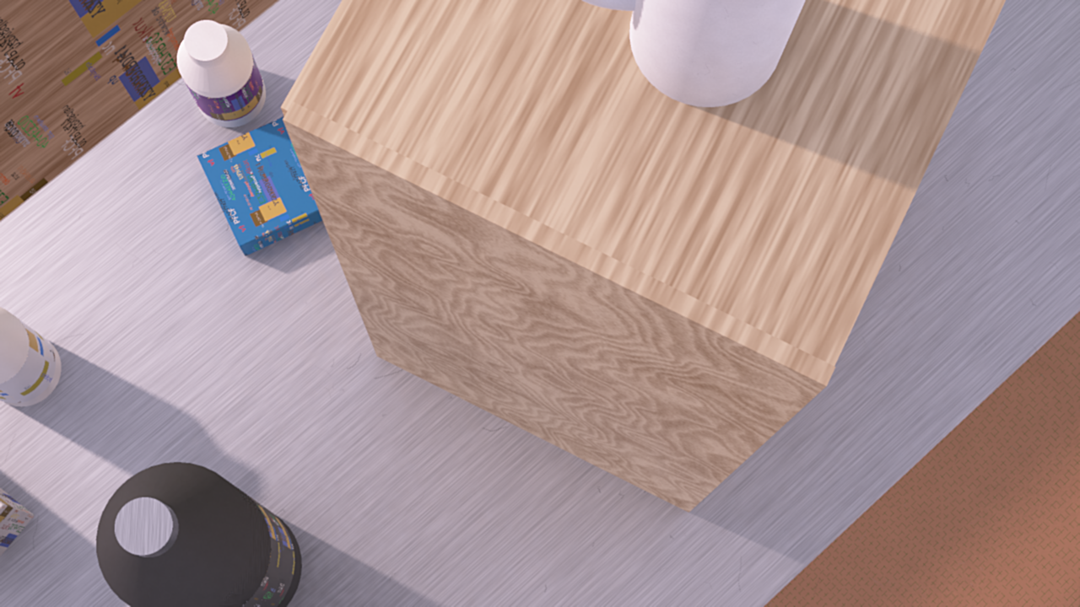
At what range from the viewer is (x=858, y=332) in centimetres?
119.0

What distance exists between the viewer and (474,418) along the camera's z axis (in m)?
1.169

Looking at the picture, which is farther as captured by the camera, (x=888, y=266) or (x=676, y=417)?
(x=888, y=266)

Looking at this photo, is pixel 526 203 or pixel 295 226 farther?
pixel 295 226

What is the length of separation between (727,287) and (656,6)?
12.2 cm

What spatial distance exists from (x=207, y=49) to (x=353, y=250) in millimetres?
320

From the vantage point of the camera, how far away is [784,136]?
2.245ft

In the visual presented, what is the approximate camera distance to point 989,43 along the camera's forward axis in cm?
124.4

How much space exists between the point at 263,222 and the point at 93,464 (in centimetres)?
21.2

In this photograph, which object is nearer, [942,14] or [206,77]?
[942,14]

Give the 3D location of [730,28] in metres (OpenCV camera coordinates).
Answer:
(0.071, -0.103, 0.604)

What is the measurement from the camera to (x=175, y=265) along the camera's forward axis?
1.191 m

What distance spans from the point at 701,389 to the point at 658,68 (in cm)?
17.7

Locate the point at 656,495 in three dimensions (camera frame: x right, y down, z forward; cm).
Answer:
(8.3, 13.8, 115.5)

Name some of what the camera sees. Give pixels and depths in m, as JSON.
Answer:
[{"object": "bottle", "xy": [221, 73], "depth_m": 1.134}]

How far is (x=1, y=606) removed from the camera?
1.132m

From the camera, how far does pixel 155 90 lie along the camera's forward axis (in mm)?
2019

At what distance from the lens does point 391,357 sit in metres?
1.147
